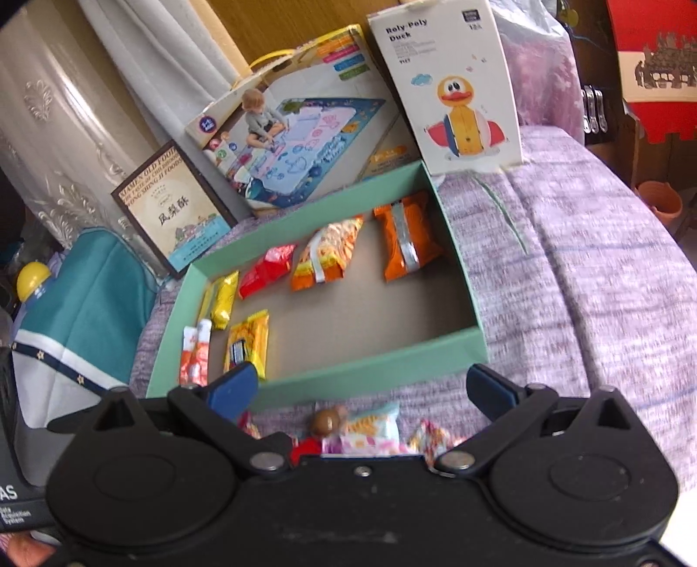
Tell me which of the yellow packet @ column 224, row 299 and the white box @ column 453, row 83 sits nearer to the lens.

the white box

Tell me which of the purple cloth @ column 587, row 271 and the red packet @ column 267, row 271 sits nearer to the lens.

the purple cloth

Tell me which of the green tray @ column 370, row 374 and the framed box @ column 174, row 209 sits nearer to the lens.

the green tray

